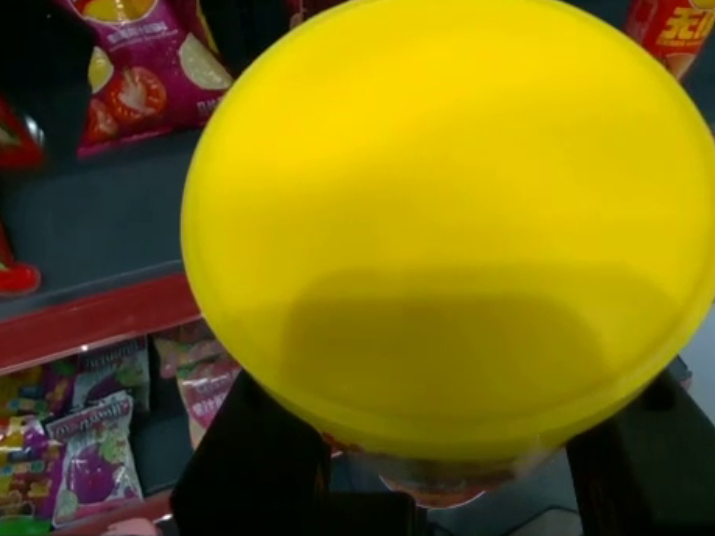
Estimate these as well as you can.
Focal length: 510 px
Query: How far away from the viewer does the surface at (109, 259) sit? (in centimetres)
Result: 38.2 cm
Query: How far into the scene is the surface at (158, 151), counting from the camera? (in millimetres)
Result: 469 mm
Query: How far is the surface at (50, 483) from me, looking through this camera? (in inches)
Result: 26.5 in
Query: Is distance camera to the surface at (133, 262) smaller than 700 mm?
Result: Yes
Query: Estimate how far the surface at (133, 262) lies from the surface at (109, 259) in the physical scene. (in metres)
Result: 0.019 m
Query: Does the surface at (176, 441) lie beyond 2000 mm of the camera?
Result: No
